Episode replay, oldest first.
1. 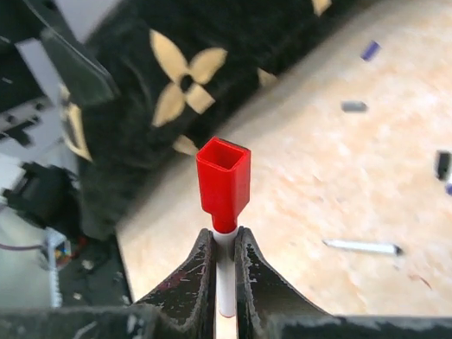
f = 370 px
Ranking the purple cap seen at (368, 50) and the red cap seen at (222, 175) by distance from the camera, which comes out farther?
The purple cap
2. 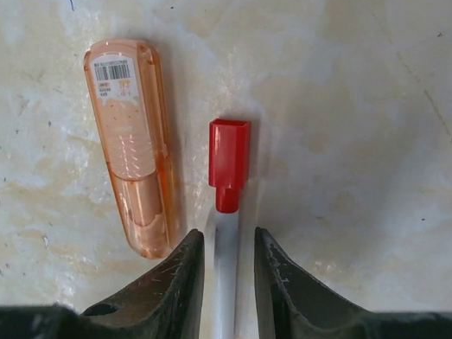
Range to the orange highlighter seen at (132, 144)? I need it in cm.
~13.9cm
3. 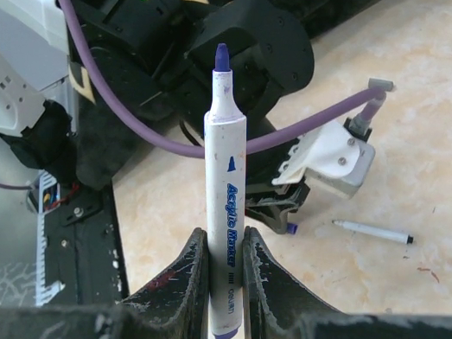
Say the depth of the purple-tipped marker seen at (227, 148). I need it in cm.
~10.9cm
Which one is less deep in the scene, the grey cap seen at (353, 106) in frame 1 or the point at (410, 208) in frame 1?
The point at (410, 208) in frame 1
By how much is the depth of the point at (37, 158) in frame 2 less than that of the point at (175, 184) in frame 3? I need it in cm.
37.2cm
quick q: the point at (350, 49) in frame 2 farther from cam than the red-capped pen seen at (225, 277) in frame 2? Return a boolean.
False
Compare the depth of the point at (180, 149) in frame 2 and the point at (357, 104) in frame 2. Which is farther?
The point at (180, 149) in frame 2
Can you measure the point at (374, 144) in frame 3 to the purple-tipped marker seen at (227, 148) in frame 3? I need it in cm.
~39.3cm
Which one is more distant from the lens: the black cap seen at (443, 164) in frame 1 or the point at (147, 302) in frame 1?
The black cap seen at (443, 164) in frame 1
